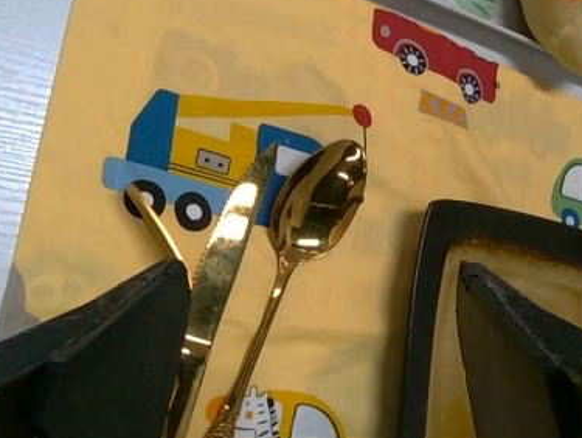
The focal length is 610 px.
Query: Guess how far the cutlery at (298, 230) is from the lens.
(A) 0.295 m (B) 0.139 m
Result: A
Query: is the spot at (95, 407) behind the spot at (458, 157) depth-wise
(A) No (B) Yes
Result: A
Query: what is distance of the spot at (362, 104) to the camera
(A) 0.556 m (B) 0.341 m (C) 0.209 m
Result: B
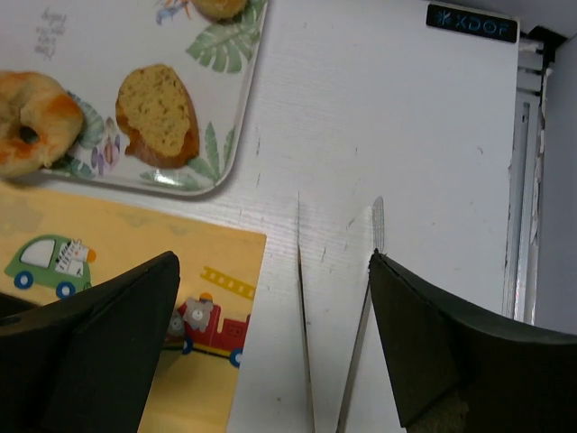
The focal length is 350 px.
Query: Guess how far the bread slice at (160, 115) is from the lens.
(A) 0.354 m (B) 0.507 m
Result: A
Query: is the bare table at (405, 135) behind the spot at (200, 373) depth-wise
(A) Yes (B) No
Result: A
Query: what is distance of the spot at (56, 335) to the camera
(A) 0.072 m (B) 0.015 m (C) 0.033 m (D) 0.007 m
Result: A
